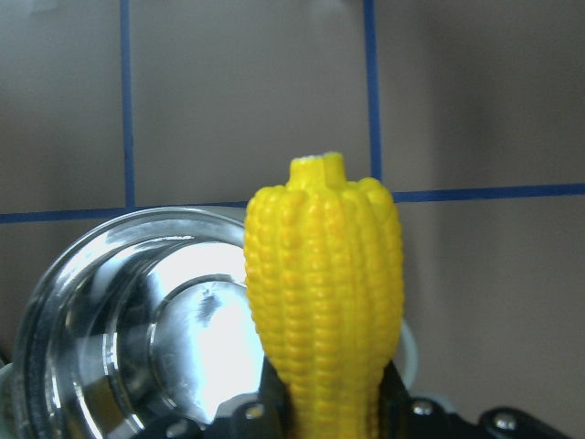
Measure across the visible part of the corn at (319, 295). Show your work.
Physical span ≈ 4.4 cm
Endpoints: (249, 295), (402, 295)
Span in the image = 402 - 249 = 153 px
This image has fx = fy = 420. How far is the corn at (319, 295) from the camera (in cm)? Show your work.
Distance from the camera = focal length * physical span / span in the image = 420 * 4.4 / 153 = 12.1 cm
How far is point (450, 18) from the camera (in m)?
0.377
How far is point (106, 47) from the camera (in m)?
0.428
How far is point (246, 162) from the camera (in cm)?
40.6
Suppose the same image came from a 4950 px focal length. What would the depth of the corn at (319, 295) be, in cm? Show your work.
Distance from the camera = focal length * physical span / span in the image = 4950 * 4.4 / 153 = 142.4 cm
